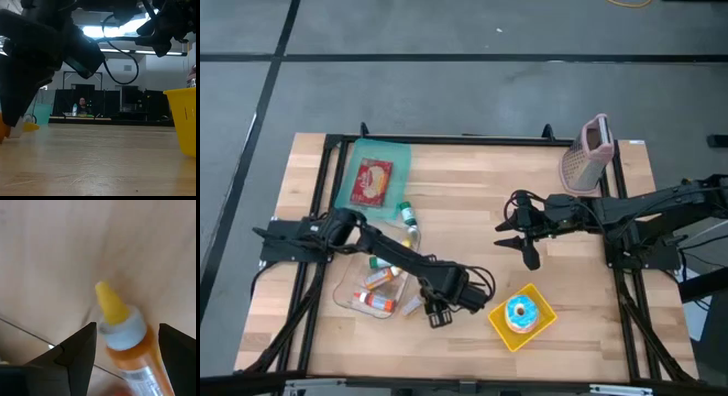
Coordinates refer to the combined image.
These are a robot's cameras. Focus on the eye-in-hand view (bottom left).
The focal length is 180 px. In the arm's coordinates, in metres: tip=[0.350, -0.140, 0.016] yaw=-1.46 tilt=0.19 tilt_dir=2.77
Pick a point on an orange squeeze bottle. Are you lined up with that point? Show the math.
Orange squeeze bottle: pixel (136, 358)
Where the gripper would land: (126, 330)
Offset right in the picture: about 0.007 m
Offset up in the picture: about -0.017 m
Picture right, in the arm's axes = (cos(yaw), sin(yaw)) = (cos(-1.46), sin(-1.46)) = (0.111, -0.994)
Picture up, in the arm's axes = (-sin(yaw), cos(yaw)) = (0.994, 0.111)
Move = offset right * picture right + offset up * picture up = 0.007 * (0.111, -0.994) + (-0.017) * (0.994, 0.111) = (-0.016, -0.009) m
Target = tip + move = (0.350, -0.140) + (-0.016, -0.009) = (0.334, -0.149) m
Distance to move = sqrt((-0.016)^2 + (-0.009)^2) = 0.018 m
Lined up (within 0.02 m)? 0.018 < 0.02, so yes
